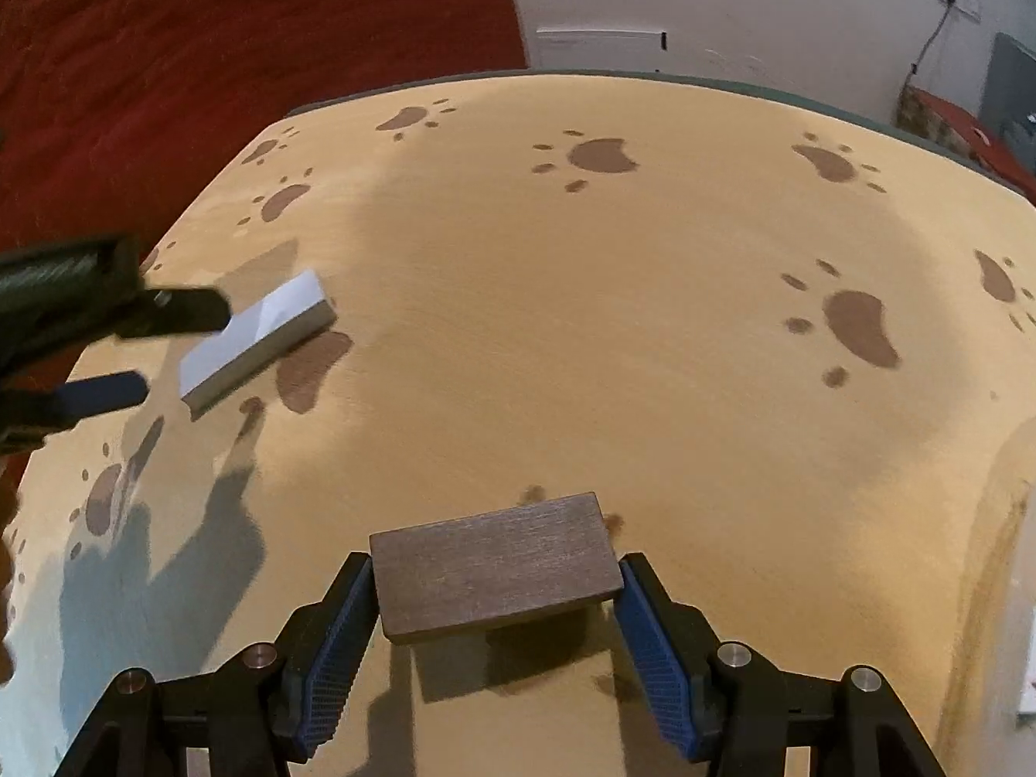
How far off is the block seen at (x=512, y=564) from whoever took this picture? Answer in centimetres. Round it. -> 11 centimetres
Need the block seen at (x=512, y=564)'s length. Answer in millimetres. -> 58 millimetres
